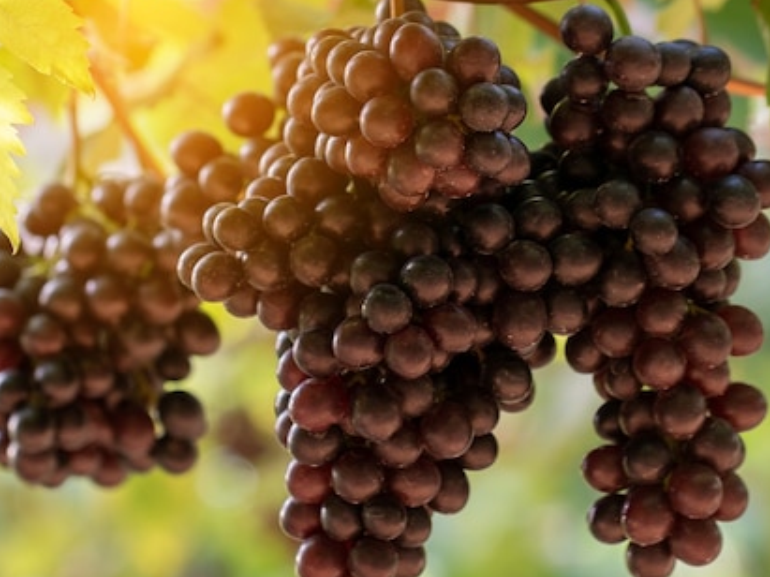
<question>Camera distance of point (x=615, y=465)? Answer in a sentence.</question>
<answer>The picture puts point (x=615, y=465) at a depth of 68.1 centimetres.</answer>
<question>Camera distance of the small grape cluster @ (x=658, y=281)? Answer in a sentence.</question>
<answer>The picture puts the small grape cluster @ (x=658, y=281) at a depth of 64.7 centimetres.</answer>
<question>Camera distance of the grape bunch @ (x=373, y=281)? Answer in a sentence.</question>
<answer>The picture puts the grape bunch @ (x=373, y=281) at a depth of 63.4 centimetres.</answer>
<question>Camera distance of point (x=611, y=281)? Answer in a sentence.</question>
<answer>The picture puts point (x=611, y=281) at a depth of 64.3 centimetres.</answer>
